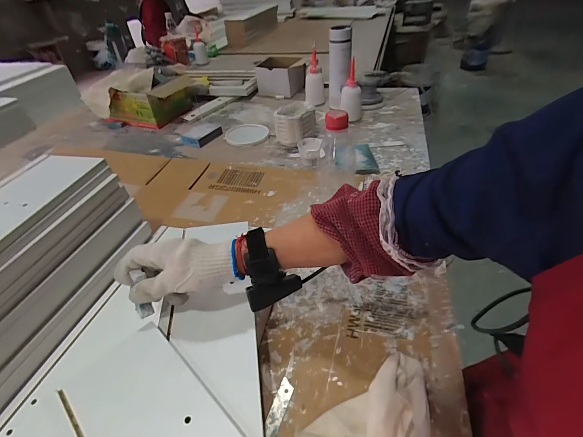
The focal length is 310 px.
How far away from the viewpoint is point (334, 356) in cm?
39.7

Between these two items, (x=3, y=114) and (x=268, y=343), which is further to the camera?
(x=3, y=114)

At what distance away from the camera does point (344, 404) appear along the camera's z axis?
0.34 m

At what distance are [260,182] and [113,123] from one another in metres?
0.64

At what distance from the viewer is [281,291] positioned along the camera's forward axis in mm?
388

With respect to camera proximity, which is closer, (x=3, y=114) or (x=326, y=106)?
(x=326, y=106)

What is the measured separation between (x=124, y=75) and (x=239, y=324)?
2.983 feet

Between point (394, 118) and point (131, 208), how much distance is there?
74.6 cm

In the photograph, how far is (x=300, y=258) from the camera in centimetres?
35.6

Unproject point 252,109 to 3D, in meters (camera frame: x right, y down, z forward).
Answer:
(-0.134, -0.376, 1.070)

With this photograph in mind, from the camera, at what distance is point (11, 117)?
1550mm

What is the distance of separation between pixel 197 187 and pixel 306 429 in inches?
20.60

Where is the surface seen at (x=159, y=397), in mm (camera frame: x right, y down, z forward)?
(-134, 182, 315)

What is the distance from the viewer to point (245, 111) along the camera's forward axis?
1.06m

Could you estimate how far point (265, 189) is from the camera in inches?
26.96

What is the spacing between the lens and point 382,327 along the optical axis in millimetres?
424

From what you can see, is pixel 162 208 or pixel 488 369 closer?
pixel 488 369

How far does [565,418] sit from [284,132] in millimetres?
737

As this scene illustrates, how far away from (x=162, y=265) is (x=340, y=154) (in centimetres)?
49.9

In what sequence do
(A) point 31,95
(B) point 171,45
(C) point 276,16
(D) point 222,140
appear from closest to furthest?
(D) point 222,140 < (B) point 171,45 < (A) point 31,95 < (C) point 276,16

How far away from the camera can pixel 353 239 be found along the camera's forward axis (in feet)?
1.06

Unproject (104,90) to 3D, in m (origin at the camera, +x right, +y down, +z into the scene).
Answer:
(-0.547, -0.375, 0.911)

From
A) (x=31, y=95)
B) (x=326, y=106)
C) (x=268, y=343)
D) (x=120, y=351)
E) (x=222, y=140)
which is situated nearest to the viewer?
(x=120, y=351)
